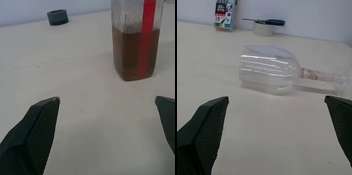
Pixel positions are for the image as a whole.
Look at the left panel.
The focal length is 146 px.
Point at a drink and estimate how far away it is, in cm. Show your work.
Position in the image: (133, 55)
Endpoints: (112, 40), (158, 40)
Span in pixels = 158 - 112 = 46 px
True span ≈ 6.1 cm
Depth = focal length × true span / span in pixels = 146 × 6.1 / 46 = 19.4 cm
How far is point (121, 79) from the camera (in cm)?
22.3
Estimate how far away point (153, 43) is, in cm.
17.8
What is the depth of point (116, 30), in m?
0.186
